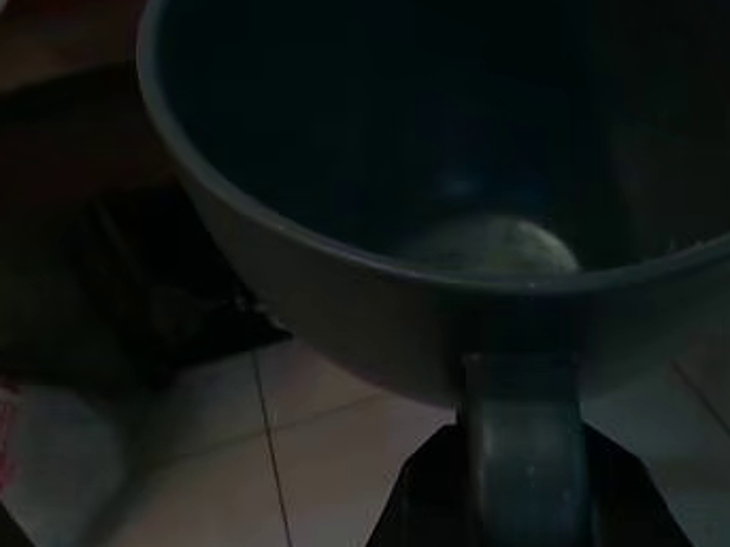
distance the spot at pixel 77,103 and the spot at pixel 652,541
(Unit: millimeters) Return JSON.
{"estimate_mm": 391}
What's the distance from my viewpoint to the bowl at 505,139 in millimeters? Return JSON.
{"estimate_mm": 166}
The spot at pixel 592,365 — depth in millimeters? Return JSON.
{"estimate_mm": 94}
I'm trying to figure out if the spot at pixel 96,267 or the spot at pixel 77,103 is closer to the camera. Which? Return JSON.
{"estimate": "spot at pixel 77,103"}
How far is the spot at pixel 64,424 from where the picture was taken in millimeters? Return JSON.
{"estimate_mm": 1040}
